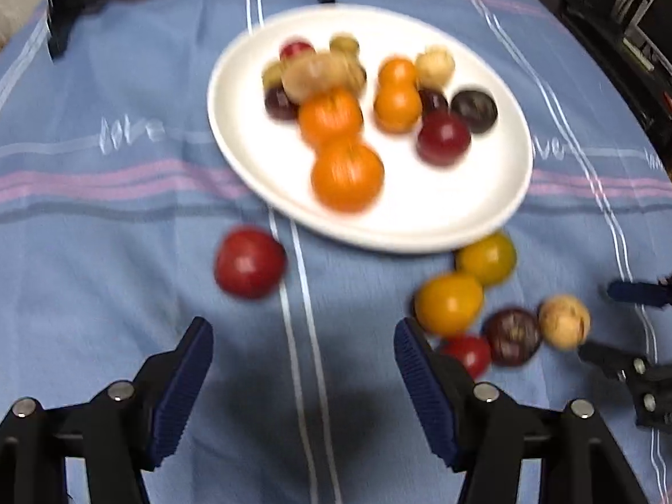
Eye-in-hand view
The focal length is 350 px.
Question: Trimming the image from the top edge downward, which of the dark red round fruit at 249,267 or the red tomato at 472,350 stays visible longer?
Answer: the red tomato

Question: To slide the red tomato at 472,350 away from the centre of the photo, which side of it should you push on, right or left?
Answer: left

Question: Trimming the picture from its right side, which would disappear sooner: the red tomato at 472,350 or the dark red round fruit at 249,267?
Answer: the red tomato

Question: To reach the black stand at 67,0 from the image centre, should the gripper move away from or towards the image's left edge?
Answer: towards

